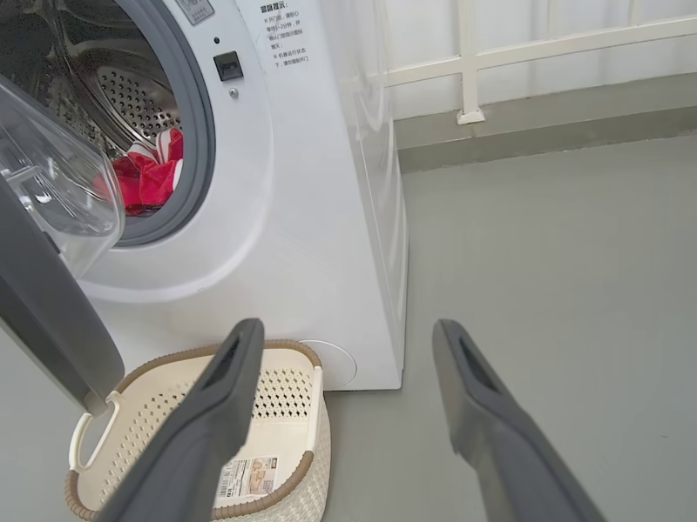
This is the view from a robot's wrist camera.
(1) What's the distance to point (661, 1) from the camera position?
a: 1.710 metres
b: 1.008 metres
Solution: b
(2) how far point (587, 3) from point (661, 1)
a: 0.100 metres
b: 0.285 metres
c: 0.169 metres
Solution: c
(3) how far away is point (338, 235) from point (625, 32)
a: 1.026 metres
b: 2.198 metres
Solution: a
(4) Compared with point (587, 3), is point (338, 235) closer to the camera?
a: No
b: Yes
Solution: b
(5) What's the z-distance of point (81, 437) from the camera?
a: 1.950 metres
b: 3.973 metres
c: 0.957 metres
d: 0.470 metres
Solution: d
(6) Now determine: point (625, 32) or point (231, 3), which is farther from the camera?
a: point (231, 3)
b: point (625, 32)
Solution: b
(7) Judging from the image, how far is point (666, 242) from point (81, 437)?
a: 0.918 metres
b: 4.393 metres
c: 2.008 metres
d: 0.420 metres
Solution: a
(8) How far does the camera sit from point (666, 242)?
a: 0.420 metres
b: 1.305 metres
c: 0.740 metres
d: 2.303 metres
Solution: c
